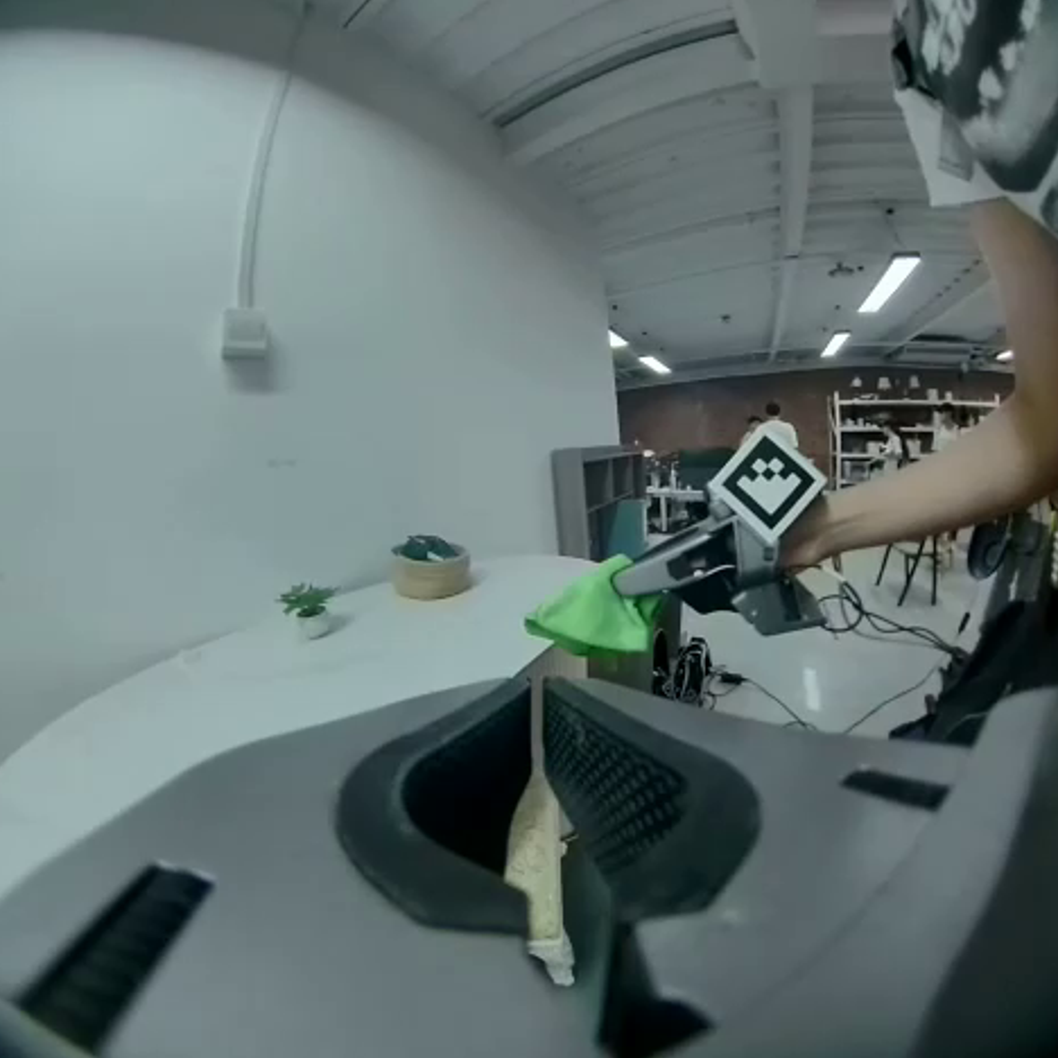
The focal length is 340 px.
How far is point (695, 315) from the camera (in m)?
3.448
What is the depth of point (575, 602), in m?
0.321
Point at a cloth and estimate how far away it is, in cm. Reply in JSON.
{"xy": [591, 606], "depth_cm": 31.4}
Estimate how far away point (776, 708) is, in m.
1.299
